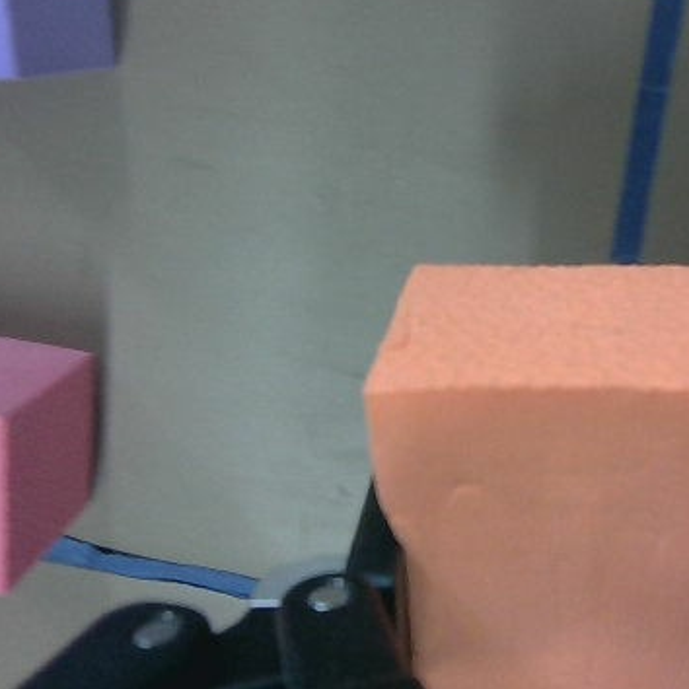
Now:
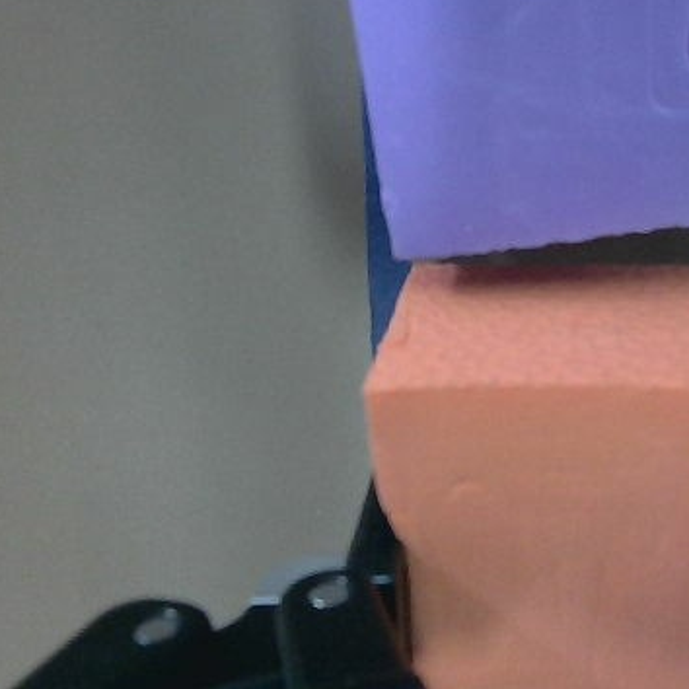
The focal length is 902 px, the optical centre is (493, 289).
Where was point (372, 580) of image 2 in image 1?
on the gripper
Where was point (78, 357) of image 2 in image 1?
out of view
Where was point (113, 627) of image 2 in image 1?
on the gripper
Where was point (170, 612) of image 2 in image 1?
on the gripper
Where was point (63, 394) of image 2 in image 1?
out of view
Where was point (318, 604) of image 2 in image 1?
on the gripper
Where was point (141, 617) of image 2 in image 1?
on the gripper
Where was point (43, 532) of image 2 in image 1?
out of view
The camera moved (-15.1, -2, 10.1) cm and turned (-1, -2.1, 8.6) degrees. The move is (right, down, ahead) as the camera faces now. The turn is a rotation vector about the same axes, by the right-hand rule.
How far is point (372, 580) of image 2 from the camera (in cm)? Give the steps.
In image 1: it moves with the camera, so can't triangulate
Depth ≈ 11.3 cm
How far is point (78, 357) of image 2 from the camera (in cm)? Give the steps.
In image 1: out of view, so can't triangulate
Depth ≈ 21.1 cm
